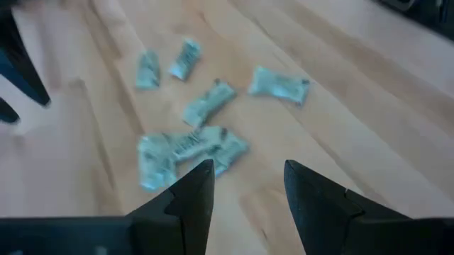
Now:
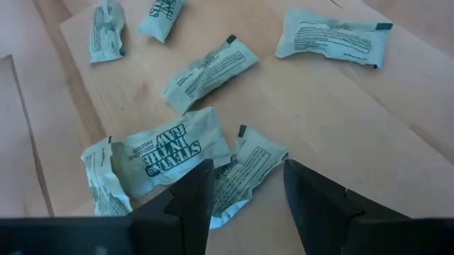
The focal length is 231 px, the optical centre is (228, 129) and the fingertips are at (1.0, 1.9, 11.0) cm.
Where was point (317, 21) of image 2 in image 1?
[271, 75]
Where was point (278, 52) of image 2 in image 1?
[249, 91]
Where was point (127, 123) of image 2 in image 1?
[158, 128]
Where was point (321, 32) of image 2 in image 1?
[272, 82]
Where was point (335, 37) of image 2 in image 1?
[279, 85]
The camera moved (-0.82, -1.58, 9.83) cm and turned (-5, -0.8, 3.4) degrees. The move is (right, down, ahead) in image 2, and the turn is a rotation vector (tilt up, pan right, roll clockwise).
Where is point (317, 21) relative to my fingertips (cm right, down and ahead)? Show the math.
Same point in image 1: (271, 75)
Lens distortion: small
Without the rotation = (271, 75) rotated by (5, 0.8, -3.4) degrees = (271, 50)
Parallax in x = 271 - 317 = -46 px
Pixels from centre = 271 - 228 = 43 px
Depth = (focal length * move right - pixels from centre * move ahead) / parallax = (231 * (-0.82) - 43 * 9.83) / (-46) = (-189.42 - 422.69) / (-46) = -612.11 / (-46) = 13.3 cm
Right of the camera = (x - centre x) * depth / focal length = (317 - 228) * 13.3 / 231 = 5.1 cm
Down from the camera = (y - centre y) * depth / focal length = (21 - 129) * 13.3 / 231 = -6.2 cm
From the fingertips = (right, down, depth) - fingertips = (5.1, -6.2, 13.3) - (1.0, 1.9, 11.0) = (4.1, -8.1, 2.3) cm
Between the fingers? no
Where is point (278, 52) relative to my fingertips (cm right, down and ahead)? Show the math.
Same point in image 1: (249, 91)
Lens distortion: small
Without the rotation = (249, 91) rotated by (5, 0.8, -3.4) degrees = (250, 69)
Parallax in x = 250 - 278 = -28 px
Pixels from centre = 250 - 228 = 22 px
Depth = (focal length * move right - pixels from centre * move ahead) / parallax = (231 * (-0.82) - 22 * 9.83) / (-28) = (-189.42 - 216.26) / (-28) = -405.68 / (-28) = 14.5 cm
Right of the camera = (x - centre x) * depth / focal length = (278 - 228) * 14.5 / 231 = 3.1 cm
Down from the camera = (y - centre y) * depth / focal length = (52 - 129) * 14.5 / 231 = -4.8 cm
From the fingertips = (right, down, depth) - fingertips = (3.1, -4.8, 14.5) - (1.0, 1.9, 11.0) = (2.1, -6.7, 3.5) cm
Between the fingers? no
